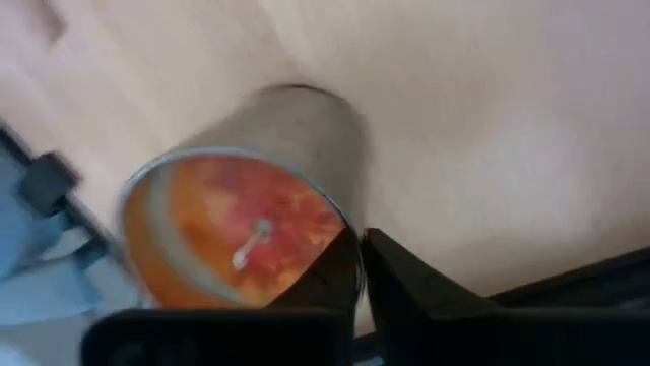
Tell me how far into the scene the spot at pixel (141,153) sits, measured from the camera. Tell me briefly.
211 mm from the camera.
Tell me how far into the scene the spot at pixel (442,72) sits, measured from the camera. Tell me briefly.
147 mm from the camera.
Tell me how far into the scene the spot at pixel (61,69) sits, measured from the camera. Tell me briefly.
198 mm from the camera.
Tell me how far into the scene the spot at pixel (20,166) sits, measured from the camera. Tell me briefly.
240 mm from the camera.
Tell me how far into the scene the spot at pixel (381,66) sits, measured from the camera. Tell me briefly.
152 mm from the camera.
Tell me how far into the scene the spot at pixel (613,63) sits, measured from the camera. Tell me briefly.
130 mm from the camera.
